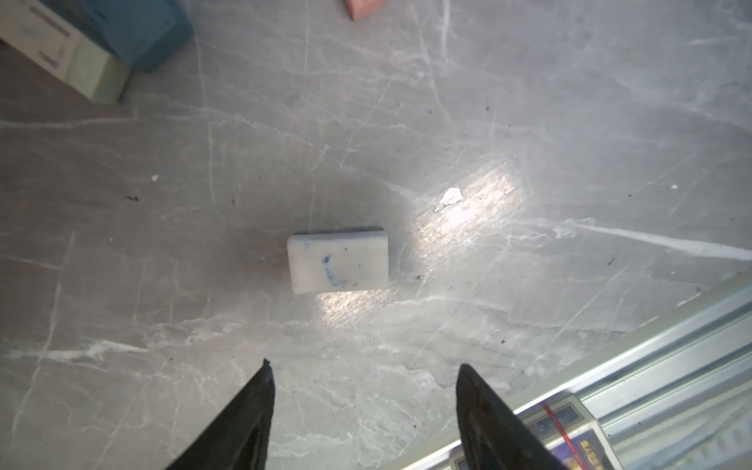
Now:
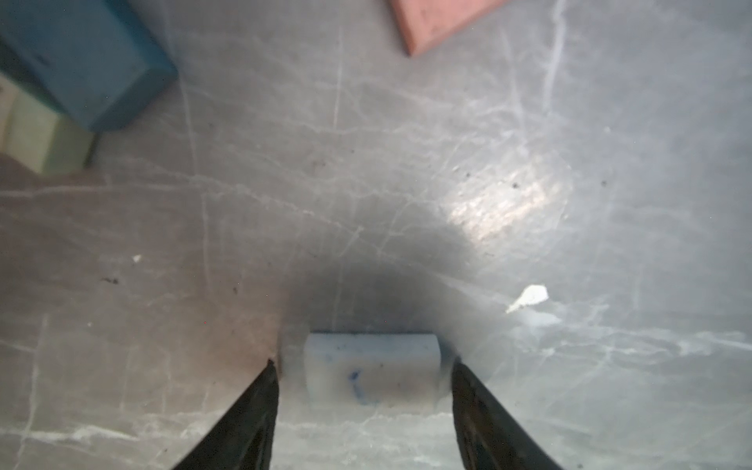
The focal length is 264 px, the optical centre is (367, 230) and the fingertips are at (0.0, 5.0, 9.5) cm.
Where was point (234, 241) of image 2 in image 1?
[233, 160]
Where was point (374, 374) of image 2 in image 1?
[341, 257]
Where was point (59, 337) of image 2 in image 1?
[84, 253]
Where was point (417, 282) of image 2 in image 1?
[370, 189]
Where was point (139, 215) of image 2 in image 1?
[159, 141]
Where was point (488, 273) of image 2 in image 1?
[419, 180]
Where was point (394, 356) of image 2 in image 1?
[354, 241]
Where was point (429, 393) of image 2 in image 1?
[384, 276]
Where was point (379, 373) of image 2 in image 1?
[344, 255]
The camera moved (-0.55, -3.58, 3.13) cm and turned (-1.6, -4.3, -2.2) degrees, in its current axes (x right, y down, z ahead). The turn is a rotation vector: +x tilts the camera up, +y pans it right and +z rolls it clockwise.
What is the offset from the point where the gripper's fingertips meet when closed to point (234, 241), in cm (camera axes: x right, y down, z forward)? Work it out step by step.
In image 1: (233, 160)
Lens distortion: small
With the camera's turn undone = (233, 160) rotated by (1.6, 4.3, 2.2) degrees = (259, 150)
Disparity in y = 150 − 241 = -91 px
Pixels from centre = 150 − 230 = -80 px
Depth = (focal length × move down − pixels from centre × move ahead) / disparity = (264 × (-3.58) − (-80) × 3.13) / (-91) = (-945.12 − (-250.4)) / (-91) = -694.72 / (-91) = 7.6 cm
Right of the camera = (x − centre x) × depth / focal length = (234 − 367) × 7.6 / 264 = -3.8 cm
Down from the camera = (y − centre y) × depth / focal length = (241 − 230) × 7.6 / 264 = 0.3 cm
From the fingertips = (right, down, depth) − fingertips = (-3.8, 0.3, 7.6) − (0.0, 5.0, 9.5) = (-3.8, -4.7, -1.9) cm
Between the fingers? no
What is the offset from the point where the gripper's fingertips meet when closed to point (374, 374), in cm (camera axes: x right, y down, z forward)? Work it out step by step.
In image 1: (341, 257)
Lens distortion: small
With the camera's turn undone = (341, 257) rotated by (1.6, 4.3, 2.2) degrees = (360, 249)
Disparity in y = 249 − 374 = -125 px
Pixels from centre = 249 − 230 = 19 px
Depth = (focal length × move down − pixels from centre × move ahead) / disparity = (264 × (-3.58) − 19 × 3.13) / (-125) = (-945.12 − 59.47) / (-125) = -1004.59 / (-125) = 8.0 cm
Right of the camera ≈ 0.2 cm
Down from the camera ≈ 4.1 cm
From the fingertips = (right, down, depth) − fingertips = (0.2, 4.1, 8.0) − (0.0, 5.0, 9.5) = (0.2, -0.9, -1.5) cm
Between the fingers? maybe
